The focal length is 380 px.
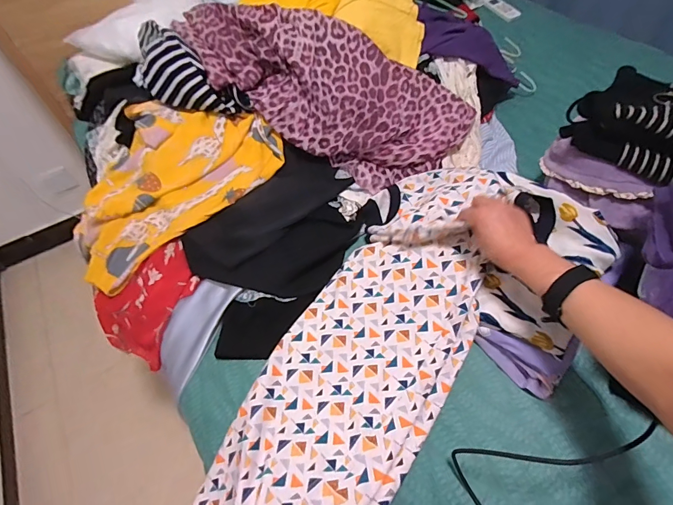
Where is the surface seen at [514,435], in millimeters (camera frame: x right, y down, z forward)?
(235, 241, 487)

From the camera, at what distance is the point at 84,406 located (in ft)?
3.919

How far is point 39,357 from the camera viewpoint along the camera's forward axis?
1.302 metres

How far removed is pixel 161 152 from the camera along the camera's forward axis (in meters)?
0.751

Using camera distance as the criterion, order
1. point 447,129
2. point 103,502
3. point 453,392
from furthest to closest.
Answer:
point 103,502, point 447,129, point 453,392

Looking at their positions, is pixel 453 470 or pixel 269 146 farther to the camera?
pixel 269 146

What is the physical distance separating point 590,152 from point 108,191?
33.89 inches

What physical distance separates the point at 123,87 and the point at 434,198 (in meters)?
0.761

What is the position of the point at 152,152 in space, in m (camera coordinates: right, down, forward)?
(-0.350, -0.192, 0.753)

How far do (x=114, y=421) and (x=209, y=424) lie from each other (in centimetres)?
76.7

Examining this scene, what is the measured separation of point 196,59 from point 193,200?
26.8 centimetres

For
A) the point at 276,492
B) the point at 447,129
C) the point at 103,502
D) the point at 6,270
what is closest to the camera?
the point at 276,492

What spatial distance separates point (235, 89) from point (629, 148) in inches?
26.01

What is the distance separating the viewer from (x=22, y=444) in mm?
1118

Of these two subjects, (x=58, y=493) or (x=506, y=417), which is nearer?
(x=506, y=417)

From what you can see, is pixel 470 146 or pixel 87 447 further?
pixel 87 447

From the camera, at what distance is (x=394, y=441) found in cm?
47.7

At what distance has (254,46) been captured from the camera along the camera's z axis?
0.717 m

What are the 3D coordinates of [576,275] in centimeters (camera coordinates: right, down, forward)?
(26.7, 2.6, 40.6)

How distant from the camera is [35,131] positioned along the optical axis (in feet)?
4.352

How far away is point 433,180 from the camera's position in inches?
26.91

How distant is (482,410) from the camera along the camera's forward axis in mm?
518

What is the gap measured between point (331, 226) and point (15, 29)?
1.069m
